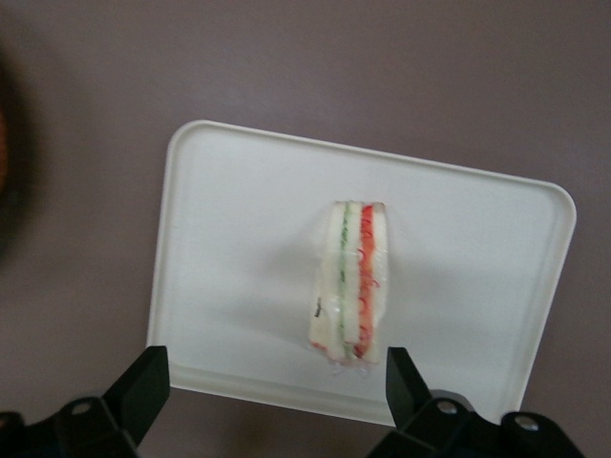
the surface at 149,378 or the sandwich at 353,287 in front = surface at 149,378
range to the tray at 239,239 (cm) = 36
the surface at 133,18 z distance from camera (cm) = 33
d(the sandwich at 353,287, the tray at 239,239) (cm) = 12
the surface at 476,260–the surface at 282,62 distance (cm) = 26
